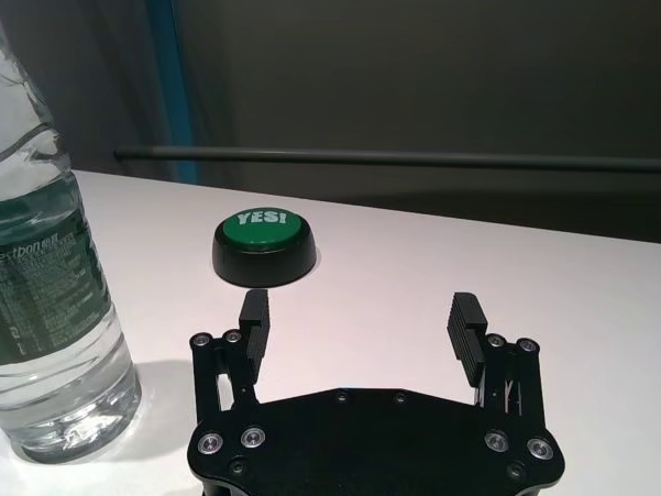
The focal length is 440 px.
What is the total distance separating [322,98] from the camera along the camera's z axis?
2.761 feet

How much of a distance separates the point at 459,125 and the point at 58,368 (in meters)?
0.778

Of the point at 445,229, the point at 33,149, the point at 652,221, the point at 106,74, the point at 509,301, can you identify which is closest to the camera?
the point at 33,149

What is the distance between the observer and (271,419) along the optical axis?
109 millimetres

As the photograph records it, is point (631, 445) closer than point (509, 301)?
Yes

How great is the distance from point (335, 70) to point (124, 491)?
76.0 centimetres

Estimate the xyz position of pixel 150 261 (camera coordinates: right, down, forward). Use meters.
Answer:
(-0.158, 0.012, 0.379)

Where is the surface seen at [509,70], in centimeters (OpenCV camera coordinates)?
(31.2, -30.8, 74.9)

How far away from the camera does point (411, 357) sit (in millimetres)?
277

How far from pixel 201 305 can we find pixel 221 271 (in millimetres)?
38

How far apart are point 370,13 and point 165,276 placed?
2.019 ft

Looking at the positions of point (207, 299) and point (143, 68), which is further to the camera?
point (143, 68)

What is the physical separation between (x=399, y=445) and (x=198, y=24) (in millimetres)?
901

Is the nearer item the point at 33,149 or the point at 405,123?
the point at 33,149

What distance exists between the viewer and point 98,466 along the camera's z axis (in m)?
0.214

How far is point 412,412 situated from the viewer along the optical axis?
4.38 inches

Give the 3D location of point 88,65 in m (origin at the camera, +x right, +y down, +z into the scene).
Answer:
(-0.387, -0.292, 0.689)

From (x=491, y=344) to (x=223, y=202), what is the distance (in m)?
0.386

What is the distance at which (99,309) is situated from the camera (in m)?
0.202

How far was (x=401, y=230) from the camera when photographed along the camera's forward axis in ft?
1.396

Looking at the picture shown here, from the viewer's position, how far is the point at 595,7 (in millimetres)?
679

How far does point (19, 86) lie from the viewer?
156 mm

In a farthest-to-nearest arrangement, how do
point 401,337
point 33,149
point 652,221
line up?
point 652,221
point 401,337
point 33,149
